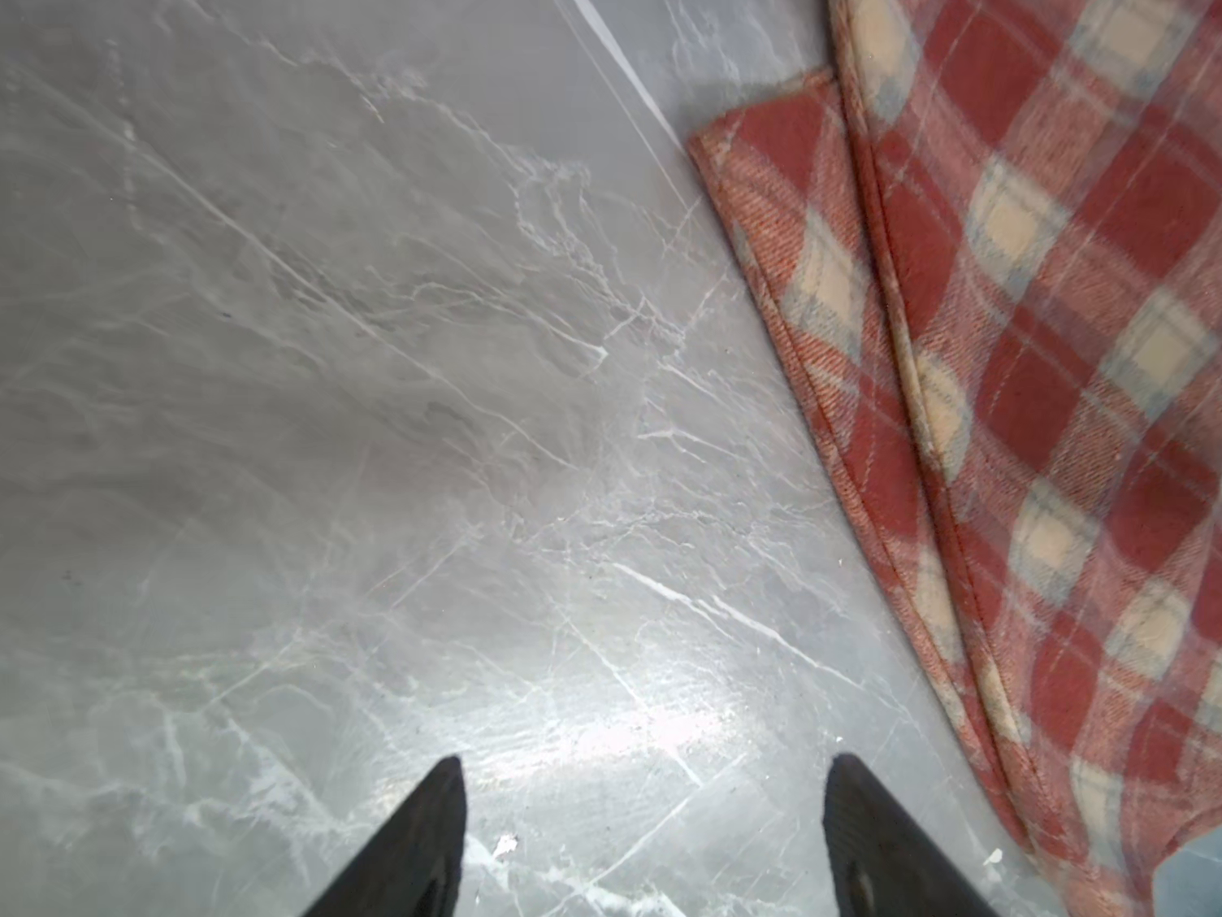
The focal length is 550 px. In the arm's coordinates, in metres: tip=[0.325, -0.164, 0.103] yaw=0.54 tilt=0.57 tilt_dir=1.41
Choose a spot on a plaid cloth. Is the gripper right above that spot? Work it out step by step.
Plaid cloth: pixel (1013, 365)
Going straight down, the gripper lands at: (537, 633)
Offset right in the image: about 0.200 m
Offset up in the image: about 0.090 m
Image right, in the arm's axes = (cos(yaw), sin(yaw)) = (cos(0.54), sin(0.54)) = (0.858, 0.514)
Image up, in the arm's axes = (-sin(yaw), cos(yaw)) = (-0.514, 0.858)
Move = offset right * image right + offset up * image up = 0.200 * (0.858, 0.514) + 0.090 * (-0.514, 0.858) = (0.125, 0.180) m
Target = tip + move = (0.325, -0.164) + (0.125, 0.180) = (0.450, 0.016) m
Distance to move = sqrt(0.125^2 + 0.180^2) = 0.219 m
Lined up (within 0.02 m)? 0.219 >= 0.02, so no
